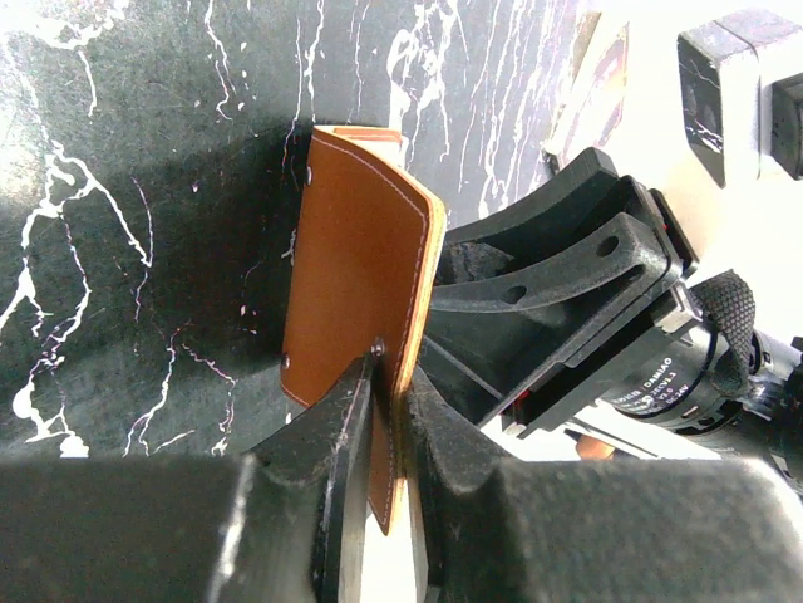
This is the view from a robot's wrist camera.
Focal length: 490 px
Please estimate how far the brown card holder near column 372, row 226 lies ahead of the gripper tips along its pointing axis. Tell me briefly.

1.2 inches along the approach axis.

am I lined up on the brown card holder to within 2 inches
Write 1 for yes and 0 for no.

1

